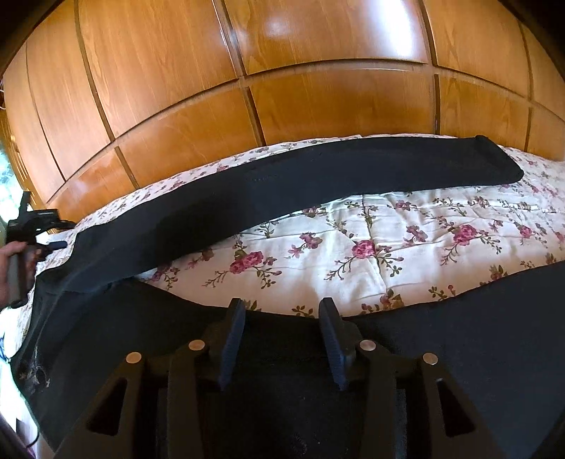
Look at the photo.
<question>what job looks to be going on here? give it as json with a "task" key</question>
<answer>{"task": "handling or folding a dark piece of clothing on a bed"}</answer>
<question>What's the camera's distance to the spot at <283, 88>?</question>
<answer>32.3 cm</answer>
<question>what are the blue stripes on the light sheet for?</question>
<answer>no stripes, it has a floral print</answer>
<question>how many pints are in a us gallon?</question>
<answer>there are 8 pints in a us gallon.</answer>
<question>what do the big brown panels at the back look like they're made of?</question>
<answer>they look like polished wood.</answer>
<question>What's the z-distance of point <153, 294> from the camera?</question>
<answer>16.4 cm</answer>
